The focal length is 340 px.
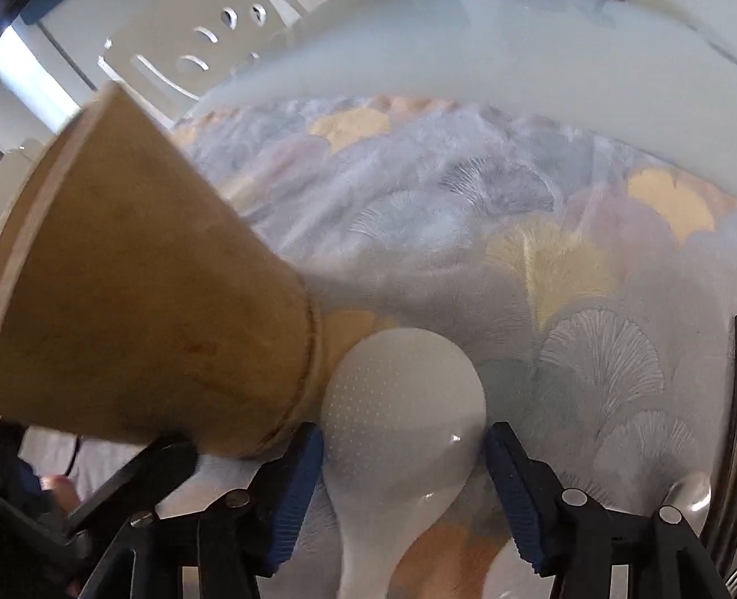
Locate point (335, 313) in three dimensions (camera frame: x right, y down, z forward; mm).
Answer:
(-14, 6, 143)

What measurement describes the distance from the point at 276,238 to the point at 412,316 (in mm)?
83

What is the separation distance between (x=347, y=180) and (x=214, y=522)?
0.526 ft

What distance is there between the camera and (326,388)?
12.9cm

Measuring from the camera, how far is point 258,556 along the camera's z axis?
0.057m

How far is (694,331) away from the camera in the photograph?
0.096 m

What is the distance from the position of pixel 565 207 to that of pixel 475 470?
0.391 ft

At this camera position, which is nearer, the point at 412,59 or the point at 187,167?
the point at 187,167

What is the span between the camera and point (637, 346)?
0.103 m

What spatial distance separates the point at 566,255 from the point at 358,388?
100 millimetres

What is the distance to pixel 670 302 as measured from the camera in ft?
0.342

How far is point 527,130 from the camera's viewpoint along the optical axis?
6.21 inches

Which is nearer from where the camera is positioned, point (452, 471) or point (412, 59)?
point (452, 471)

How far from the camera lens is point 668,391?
0.301ft

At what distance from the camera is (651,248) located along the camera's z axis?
4.54 inches

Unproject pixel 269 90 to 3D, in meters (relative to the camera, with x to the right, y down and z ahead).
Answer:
(-0.096, -0.197, 0.270)

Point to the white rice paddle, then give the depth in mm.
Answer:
(397,422), 111 mm

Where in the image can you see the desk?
[509, 48]
